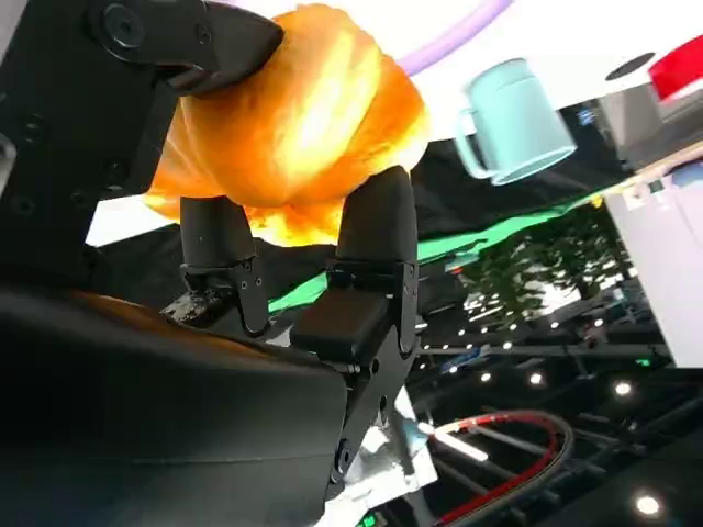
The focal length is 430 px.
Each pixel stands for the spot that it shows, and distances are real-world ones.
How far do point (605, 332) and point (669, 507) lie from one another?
2403 millimetres

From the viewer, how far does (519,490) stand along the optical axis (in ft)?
11.84

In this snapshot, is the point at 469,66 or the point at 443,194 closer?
the point at 469,66

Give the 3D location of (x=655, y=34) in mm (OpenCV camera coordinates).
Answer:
(321, -247, 451)

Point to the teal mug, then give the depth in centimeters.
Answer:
(515, 115), 38.6 centimeters

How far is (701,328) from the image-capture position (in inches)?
86.70

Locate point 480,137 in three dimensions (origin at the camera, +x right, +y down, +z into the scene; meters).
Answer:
(0.124, -0.125, 0.413)

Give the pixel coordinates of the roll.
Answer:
(298, 125)

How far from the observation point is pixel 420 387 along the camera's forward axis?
17.610 feet

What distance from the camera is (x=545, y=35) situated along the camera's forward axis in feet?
1.19

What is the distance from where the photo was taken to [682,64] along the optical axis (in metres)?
0.52

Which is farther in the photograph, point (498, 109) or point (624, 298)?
point (624, 298)

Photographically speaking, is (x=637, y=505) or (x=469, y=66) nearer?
(x=469, y=66)

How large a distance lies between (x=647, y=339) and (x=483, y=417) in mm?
2019

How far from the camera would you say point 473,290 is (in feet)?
13.16

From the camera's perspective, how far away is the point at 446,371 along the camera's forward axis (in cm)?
537.9

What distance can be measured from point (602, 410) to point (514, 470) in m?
1.12

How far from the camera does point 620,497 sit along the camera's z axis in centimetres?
303.9

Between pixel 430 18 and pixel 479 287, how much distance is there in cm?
393.5
